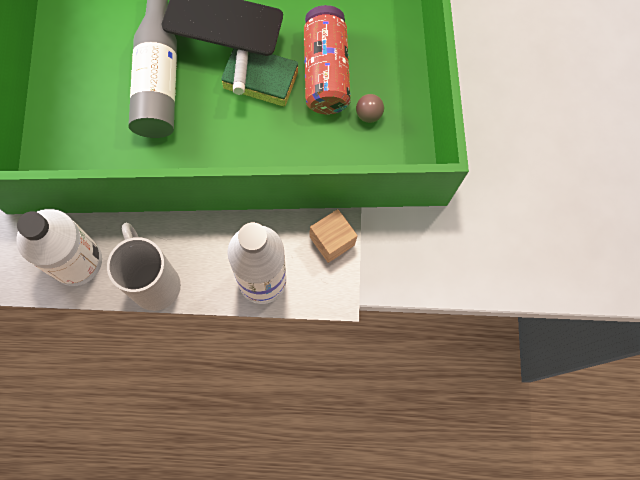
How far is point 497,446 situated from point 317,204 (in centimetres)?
100.3

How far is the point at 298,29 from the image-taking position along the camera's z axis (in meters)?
0.972

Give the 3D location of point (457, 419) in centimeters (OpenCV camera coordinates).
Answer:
(34.0, 44.4, 160.5)

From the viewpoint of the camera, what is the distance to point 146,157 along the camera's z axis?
903 millimetres

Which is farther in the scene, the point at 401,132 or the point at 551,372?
the point at 551,372

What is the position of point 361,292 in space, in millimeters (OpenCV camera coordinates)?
(55, 70, 860)

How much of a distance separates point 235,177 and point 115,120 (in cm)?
25.2

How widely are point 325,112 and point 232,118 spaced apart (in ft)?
0.436

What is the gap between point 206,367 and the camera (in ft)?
5.326

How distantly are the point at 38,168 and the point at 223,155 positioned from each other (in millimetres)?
254

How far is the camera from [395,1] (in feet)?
3.256

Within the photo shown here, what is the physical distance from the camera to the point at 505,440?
159.4 centimetres

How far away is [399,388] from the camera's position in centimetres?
162.3

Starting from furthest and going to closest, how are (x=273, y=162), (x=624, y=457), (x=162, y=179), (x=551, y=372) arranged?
1. (x=624, y=457)
2. (x=551, y=372)
3. (x=273, y=162)
4. (x=162, y=179)

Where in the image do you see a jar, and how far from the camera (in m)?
(326,60), 0.886 m

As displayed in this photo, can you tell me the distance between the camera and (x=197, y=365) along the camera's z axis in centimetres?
162.4

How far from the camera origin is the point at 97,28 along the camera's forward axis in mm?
962

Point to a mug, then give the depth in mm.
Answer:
(141, 270), 854 mm

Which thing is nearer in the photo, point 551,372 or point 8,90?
point 8,90
